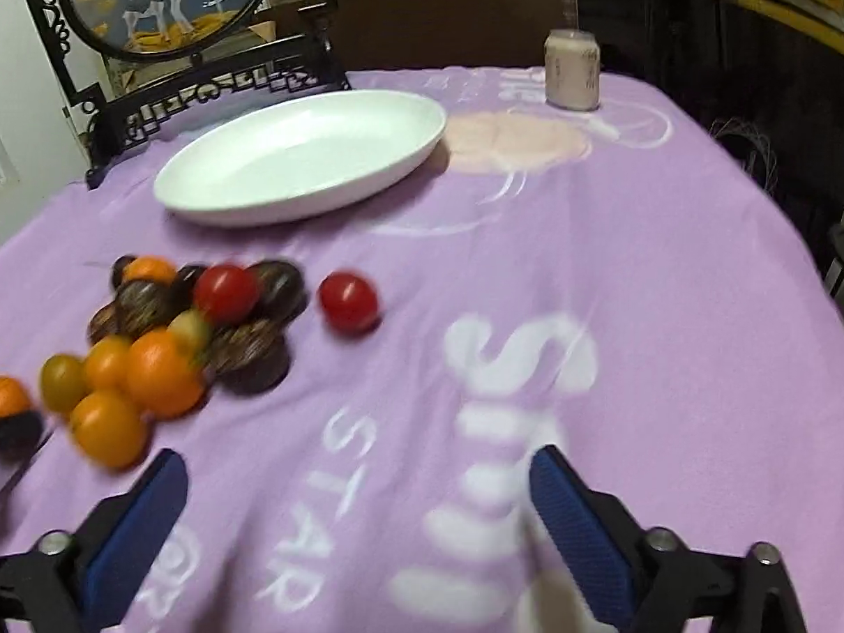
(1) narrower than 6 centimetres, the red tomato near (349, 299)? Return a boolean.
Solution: true
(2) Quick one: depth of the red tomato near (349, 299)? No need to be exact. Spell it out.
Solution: twenty centimetres
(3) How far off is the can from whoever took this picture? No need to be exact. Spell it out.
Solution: thirty-five centimetres
